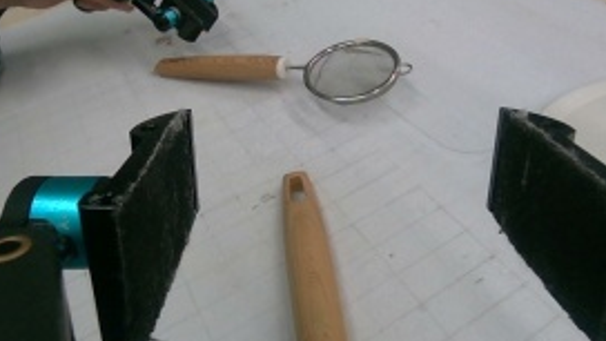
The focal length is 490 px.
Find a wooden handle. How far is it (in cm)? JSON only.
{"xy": [313, 277], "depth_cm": 23.0}
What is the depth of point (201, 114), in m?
0.373
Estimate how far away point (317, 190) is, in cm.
29.6
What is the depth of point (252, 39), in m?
0.449
